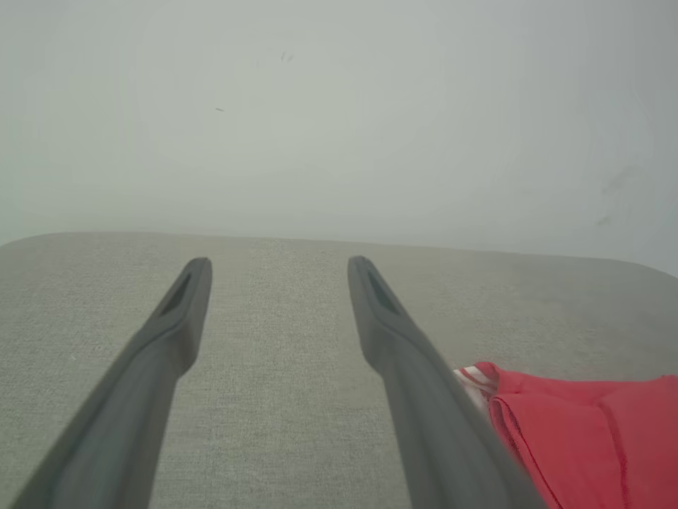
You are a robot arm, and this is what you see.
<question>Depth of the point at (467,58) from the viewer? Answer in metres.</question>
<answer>Approximately 0.614 m.</answer>
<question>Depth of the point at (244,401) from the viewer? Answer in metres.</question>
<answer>Approximately 0.253 m.</answer>
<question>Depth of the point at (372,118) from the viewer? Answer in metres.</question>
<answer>Approximately 0.627 m.</answer>
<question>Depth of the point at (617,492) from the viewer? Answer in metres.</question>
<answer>Approximately 0.234 m.</answer>
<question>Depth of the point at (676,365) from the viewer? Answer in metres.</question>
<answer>Approximately 0.389 m.</answer>
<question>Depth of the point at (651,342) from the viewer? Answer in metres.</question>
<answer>Approximately 0.420 m.</answer>
